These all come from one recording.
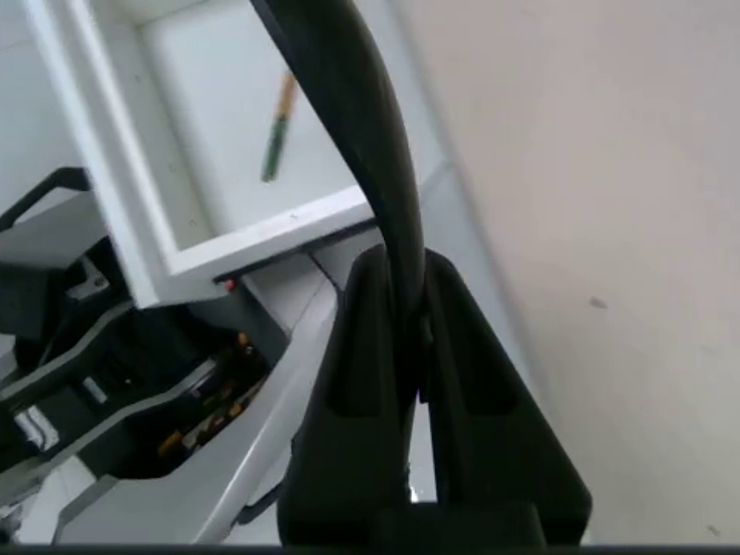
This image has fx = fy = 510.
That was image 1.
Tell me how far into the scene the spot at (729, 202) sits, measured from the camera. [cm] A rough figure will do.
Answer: 17
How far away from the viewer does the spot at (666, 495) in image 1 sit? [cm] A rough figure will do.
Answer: 17
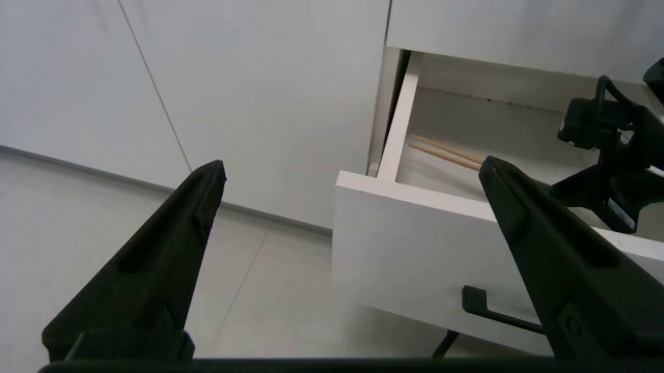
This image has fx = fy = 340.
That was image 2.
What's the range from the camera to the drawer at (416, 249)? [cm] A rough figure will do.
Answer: 31
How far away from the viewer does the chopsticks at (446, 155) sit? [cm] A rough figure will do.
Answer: 53
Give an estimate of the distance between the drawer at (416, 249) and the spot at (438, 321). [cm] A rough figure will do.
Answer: 15
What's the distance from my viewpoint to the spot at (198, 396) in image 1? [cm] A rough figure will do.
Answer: 80
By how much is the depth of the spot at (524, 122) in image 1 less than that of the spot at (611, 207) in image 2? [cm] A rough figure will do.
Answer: 16
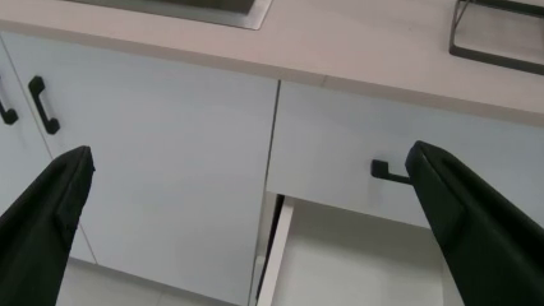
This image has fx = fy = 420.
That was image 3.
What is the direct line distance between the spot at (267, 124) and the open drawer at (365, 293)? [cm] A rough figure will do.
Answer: 38
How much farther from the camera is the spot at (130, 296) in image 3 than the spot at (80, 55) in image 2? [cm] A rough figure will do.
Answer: 43
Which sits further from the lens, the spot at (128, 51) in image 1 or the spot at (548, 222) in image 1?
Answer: spot at (128, 51) in image 1
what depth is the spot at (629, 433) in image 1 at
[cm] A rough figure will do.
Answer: 17
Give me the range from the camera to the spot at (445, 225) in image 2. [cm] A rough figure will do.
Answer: 28
